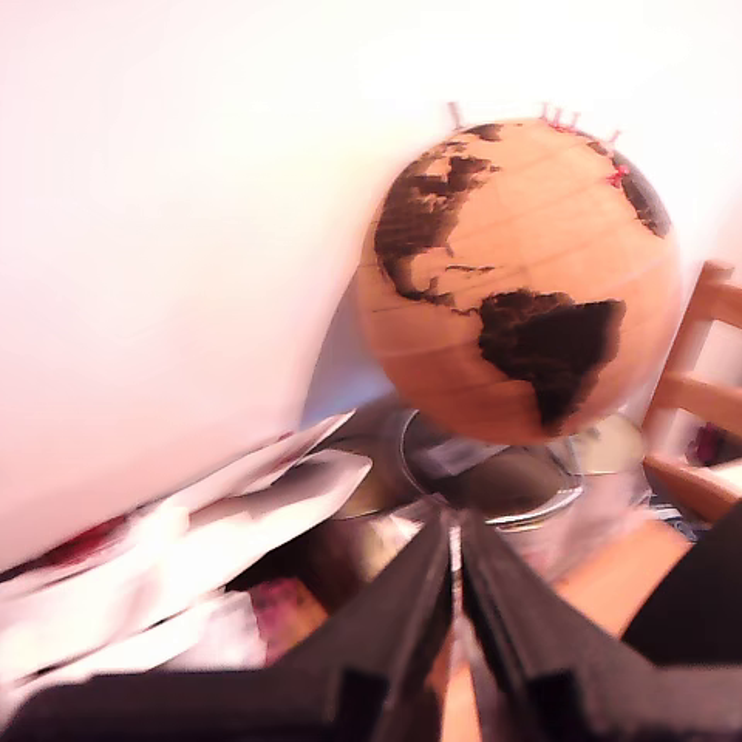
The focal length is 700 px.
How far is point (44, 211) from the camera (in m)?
0.434
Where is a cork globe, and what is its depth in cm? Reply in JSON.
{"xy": [521, 277], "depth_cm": 43.5}
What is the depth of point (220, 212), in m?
0.500
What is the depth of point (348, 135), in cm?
52.2
